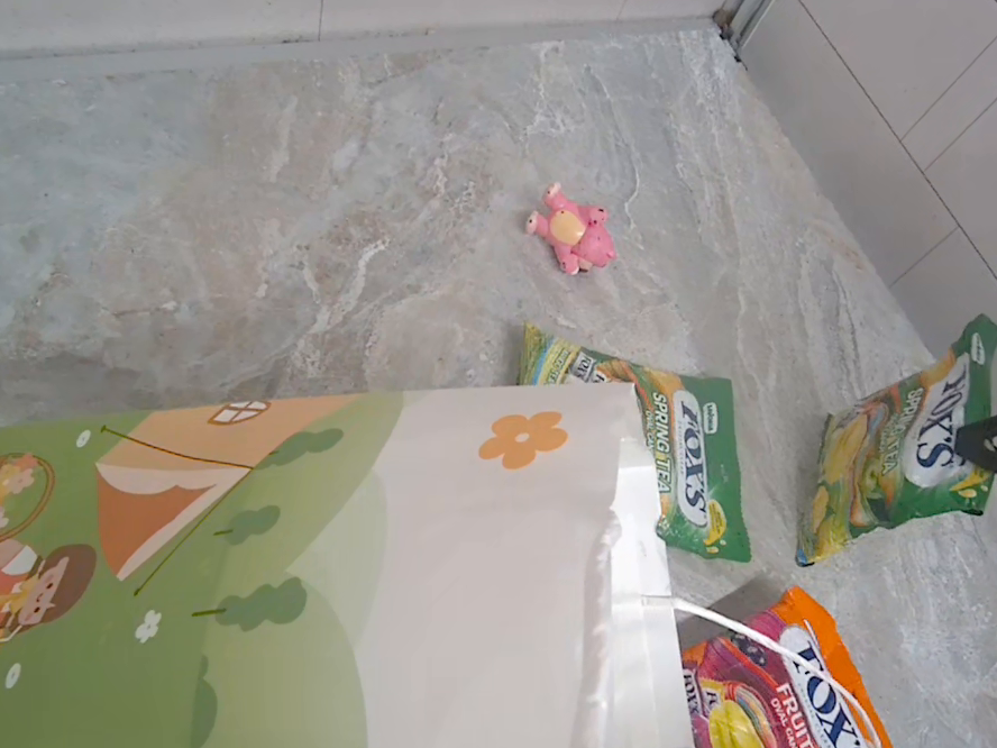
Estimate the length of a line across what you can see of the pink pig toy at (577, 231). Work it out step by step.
Physical size: about 6.3 cm
Edge pixels: (545, 196), (606, 263)
Apparent size = sqrt((606 - 545)^2 + (263 - 196)^2) = 91 px
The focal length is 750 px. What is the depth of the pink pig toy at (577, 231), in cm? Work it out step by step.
Depth = focal length * physical size / apparent size = 750 * 6.3 / 91 = 51.9 cm
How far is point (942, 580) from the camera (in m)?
0.573
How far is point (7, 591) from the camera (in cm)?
22.3
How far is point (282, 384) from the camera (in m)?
0.438
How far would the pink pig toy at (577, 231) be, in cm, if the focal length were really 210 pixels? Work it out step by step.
Depth = focal length * physical size / apparent size = 210 * 6.3 / 91 = 14.5 cm
